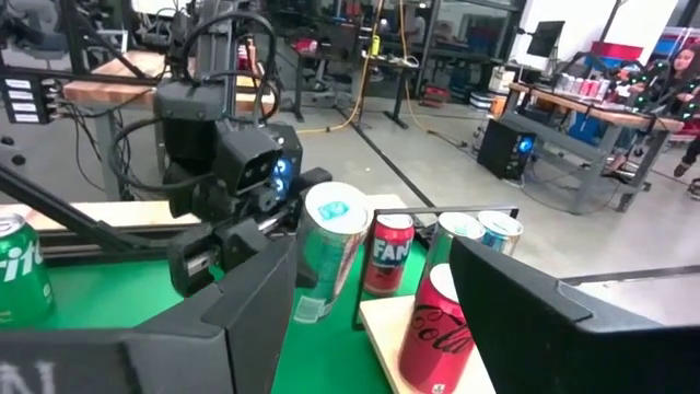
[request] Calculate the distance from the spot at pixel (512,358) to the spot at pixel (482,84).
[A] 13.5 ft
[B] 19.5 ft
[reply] B
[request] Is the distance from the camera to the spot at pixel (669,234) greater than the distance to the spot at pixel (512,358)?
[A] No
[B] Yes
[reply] B
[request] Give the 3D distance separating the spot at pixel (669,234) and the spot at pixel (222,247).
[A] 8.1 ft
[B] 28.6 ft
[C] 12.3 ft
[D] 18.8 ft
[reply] C
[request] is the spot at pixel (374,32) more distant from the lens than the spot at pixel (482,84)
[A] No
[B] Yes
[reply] A
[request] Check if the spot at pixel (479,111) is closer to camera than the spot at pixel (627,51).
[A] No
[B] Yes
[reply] A
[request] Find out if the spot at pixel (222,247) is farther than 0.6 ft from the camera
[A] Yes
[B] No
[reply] A
